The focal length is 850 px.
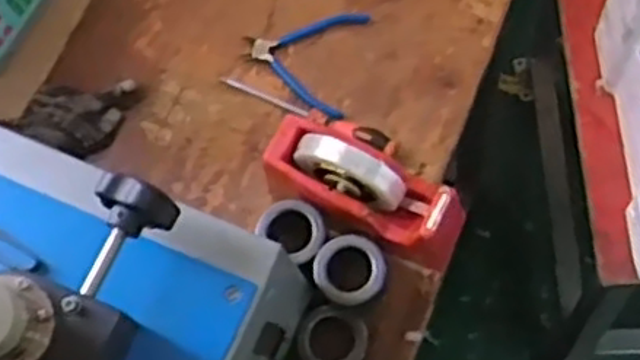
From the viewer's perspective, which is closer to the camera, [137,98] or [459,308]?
[137,98]

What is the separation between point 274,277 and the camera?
0.734m

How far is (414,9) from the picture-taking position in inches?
40.08

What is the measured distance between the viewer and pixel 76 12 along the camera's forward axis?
105.9 cm

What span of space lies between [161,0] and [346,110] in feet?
0.908

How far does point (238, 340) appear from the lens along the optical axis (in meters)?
0.707

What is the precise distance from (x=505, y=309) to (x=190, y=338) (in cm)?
97.0

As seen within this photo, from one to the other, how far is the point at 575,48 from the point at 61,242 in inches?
22.11

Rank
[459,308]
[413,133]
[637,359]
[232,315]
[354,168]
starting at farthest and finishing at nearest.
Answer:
[459,308]
[637,359]
[413,133]
[354,168]
[232,315]

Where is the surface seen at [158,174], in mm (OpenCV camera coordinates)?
(-178, -7, 959)

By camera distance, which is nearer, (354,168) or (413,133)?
(354,168)

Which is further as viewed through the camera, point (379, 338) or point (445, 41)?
point (445, 41)

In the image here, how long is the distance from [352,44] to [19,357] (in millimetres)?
526

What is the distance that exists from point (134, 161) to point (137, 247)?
28.5cm

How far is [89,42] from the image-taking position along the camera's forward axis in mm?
1032

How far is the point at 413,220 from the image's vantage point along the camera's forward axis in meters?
0.826

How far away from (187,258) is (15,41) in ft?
1.510

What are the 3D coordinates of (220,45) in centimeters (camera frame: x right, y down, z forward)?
(-11.5, -15.7, 100.4)

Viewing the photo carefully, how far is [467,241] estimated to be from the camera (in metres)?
1.625

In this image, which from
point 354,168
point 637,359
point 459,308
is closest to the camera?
point 354,168

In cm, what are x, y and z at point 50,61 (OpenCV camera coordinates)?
(-31.6, -13.9, 102.4)

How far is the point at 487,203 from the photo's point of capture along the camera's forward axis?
62.84 inches

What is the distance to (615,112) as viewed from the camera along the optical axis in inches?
34.09
